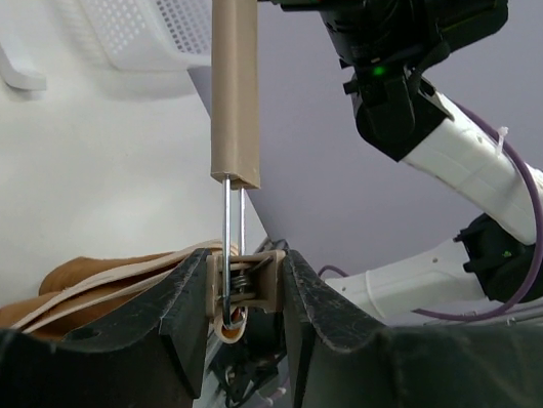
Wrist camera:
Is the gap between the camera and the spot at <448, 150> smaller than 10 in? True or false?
false
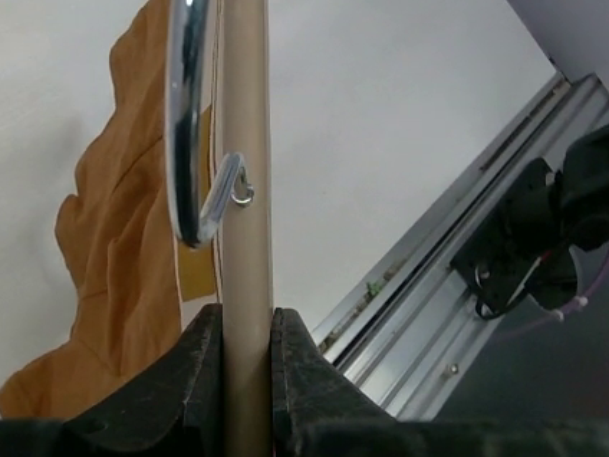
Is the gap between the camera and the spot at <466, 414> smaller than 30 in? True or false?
true
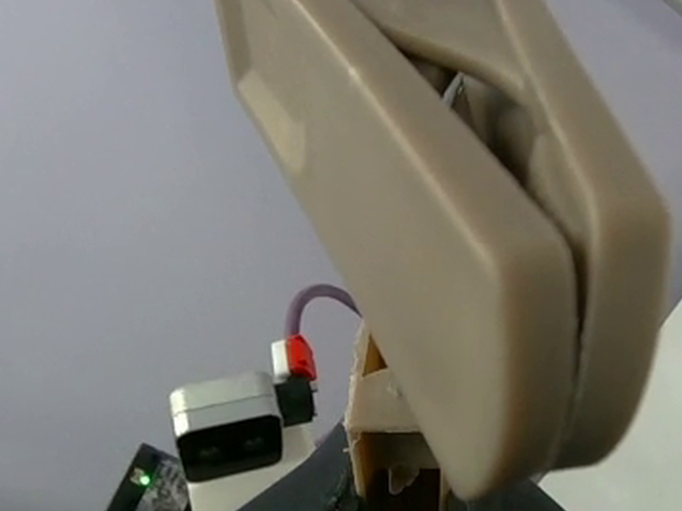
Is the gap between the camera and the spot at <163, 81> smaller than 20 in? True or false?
false
